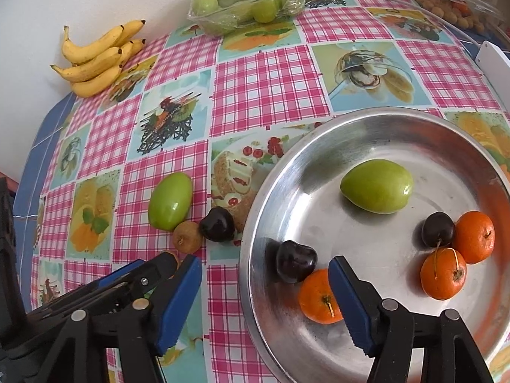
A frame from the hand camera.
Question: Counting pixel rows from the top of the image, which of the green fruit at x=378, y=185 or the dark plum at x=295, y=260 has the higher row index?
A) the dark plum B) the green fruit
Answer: A)

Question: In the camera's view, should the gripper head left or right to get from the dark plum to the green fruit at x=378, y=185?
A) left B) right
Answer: B)

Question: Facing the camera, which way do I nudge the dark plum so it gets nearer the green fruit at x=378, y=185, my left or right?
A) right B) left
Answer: B)

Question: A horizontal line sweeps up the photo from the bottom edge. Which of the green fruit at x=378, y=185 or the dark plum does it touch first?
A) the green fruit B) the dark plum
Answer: B)

